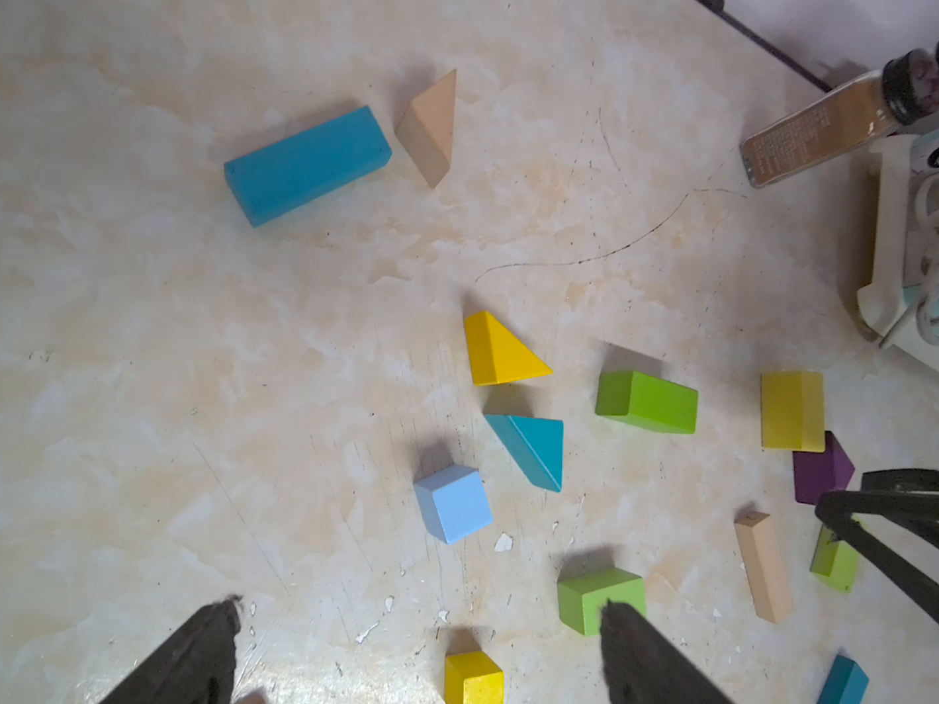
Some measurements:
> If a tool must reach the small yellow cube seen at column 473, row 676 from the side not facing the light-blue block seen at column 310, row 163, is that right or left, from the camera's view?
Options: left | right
right
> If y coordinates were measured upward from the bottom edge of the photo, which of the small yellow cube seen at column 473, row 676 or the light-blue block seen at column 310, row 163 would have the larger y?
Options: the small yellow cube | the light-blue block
the light-blue block
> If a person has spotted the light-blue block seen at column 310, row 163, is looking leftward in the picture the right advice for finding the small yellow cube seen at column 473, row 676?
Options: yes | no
no
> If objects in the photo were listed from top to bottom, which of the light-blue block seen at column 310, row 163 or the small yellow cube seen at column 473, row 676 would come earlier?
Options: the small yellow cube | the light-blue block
the light-blue block
